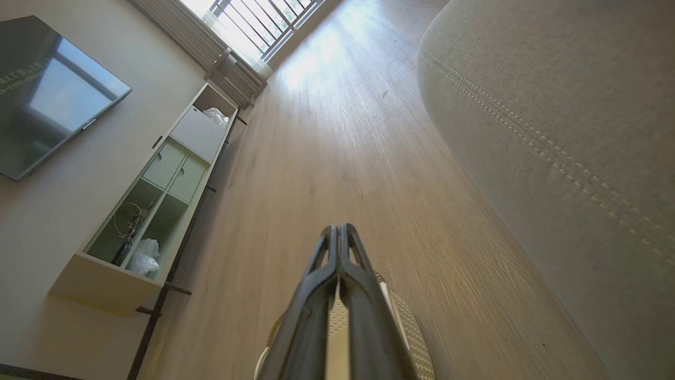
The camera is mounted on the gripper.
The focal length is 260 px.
From the viewpoint of this shot, is pixel (513,57) under 0.09 metres away? (yes/no)
no

What's the z-distance of the wall screen seen at (47,89) from the camera?
approximately 1.6 metres

How far away does pixel (211,226) sit from the point where this was shot?
approximately 1.6 metres

Check the photo: how much farther is pixel (114,90) than pixel (432,318)?
approximately 1.5 metres

Measure pixel (305,78) to the wall screen seen at (47,89), straight line.
approximately 1.7 metres

So is pixel (305,78) further from the camera than 1.5 metres, would you say? (yes/no)
yes

How far does the camera sit from pixel (101,262)?
approximately 1.0 metres

